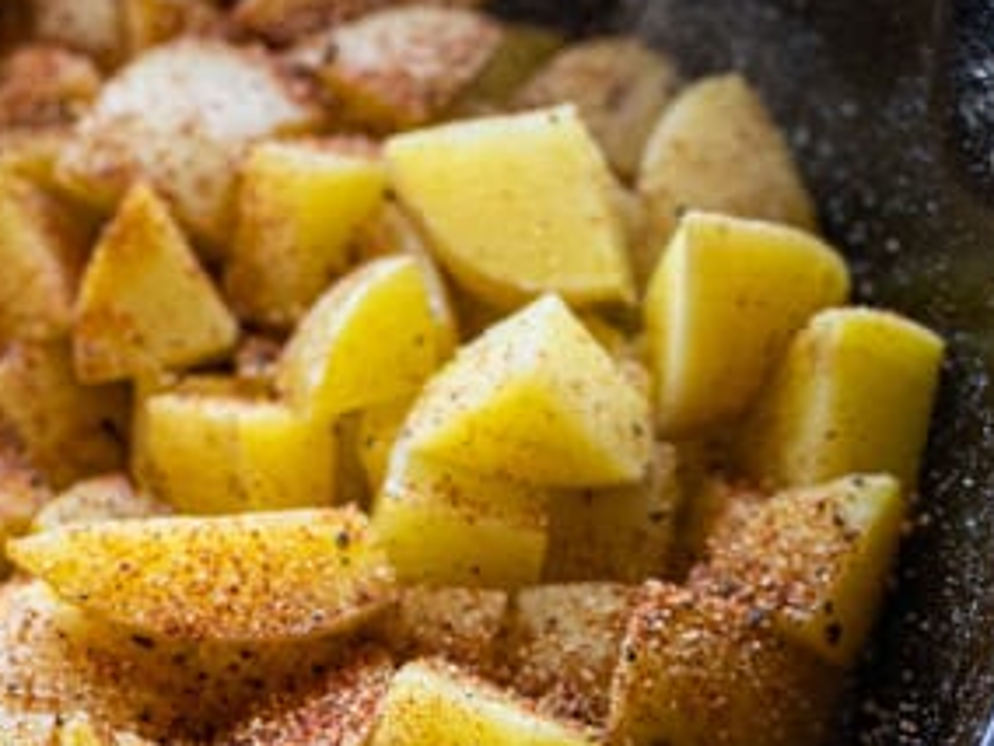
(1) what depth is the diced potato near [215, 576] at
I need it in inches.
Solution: approximately 20.8 inches
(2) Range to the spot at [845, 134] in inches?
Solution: approximately 22.5 inches
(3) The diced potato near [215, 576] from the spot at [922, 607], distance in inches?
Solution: approximately 2.9 inches
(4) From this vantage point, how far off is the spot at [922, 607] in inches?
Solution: approximately 21.0 inches
